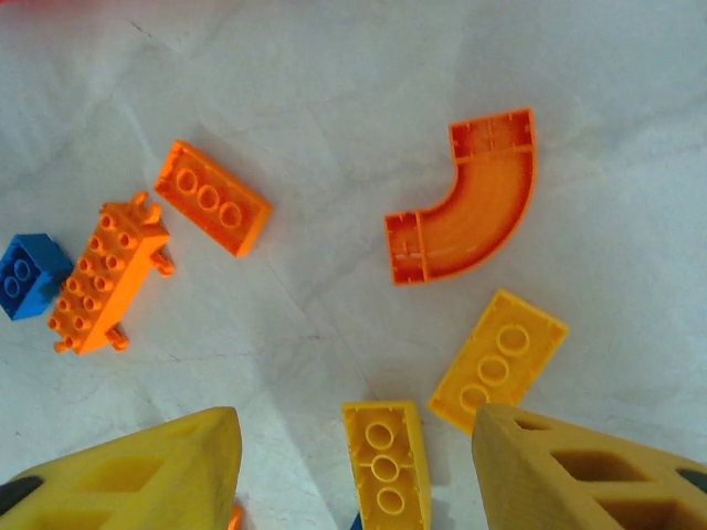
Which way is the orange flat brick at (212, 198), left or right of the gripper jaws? Looks like left.
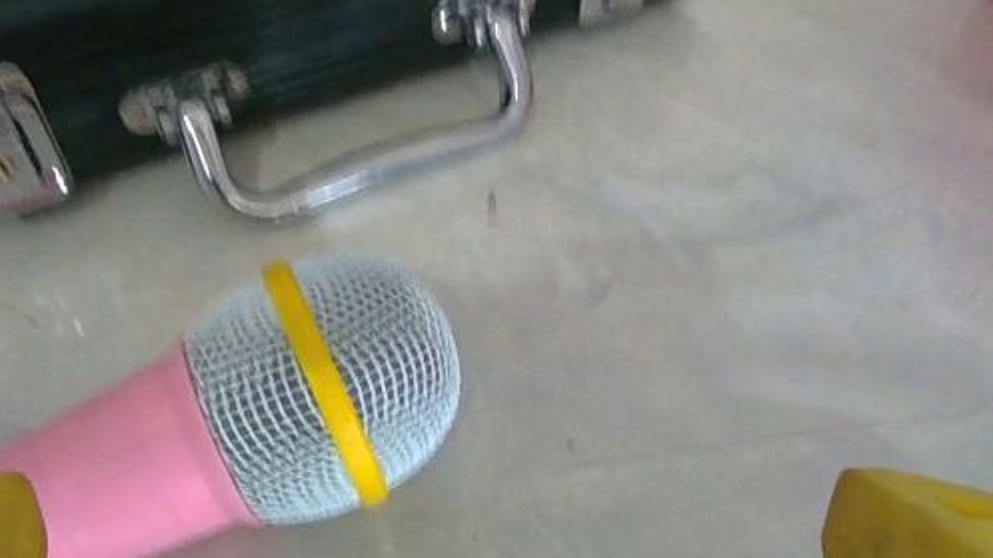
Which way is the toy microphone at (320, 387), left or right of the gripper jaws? Looks like left.
